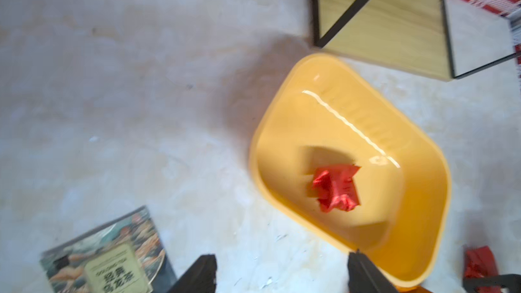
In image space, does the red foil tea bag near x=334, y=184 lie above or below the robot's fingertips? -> Above.
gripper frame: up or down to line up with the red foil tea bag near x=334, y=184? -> Down.
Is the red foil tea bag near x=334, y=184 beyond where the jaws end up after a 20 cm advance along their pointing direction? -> Nope.
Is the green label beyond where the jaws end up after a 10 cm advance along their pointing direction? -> Nope.
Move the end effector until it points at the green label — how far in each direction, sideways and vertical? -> Left: 15 cm and down: 10 cm.
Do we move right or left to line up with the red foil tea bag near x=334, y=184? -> Right.
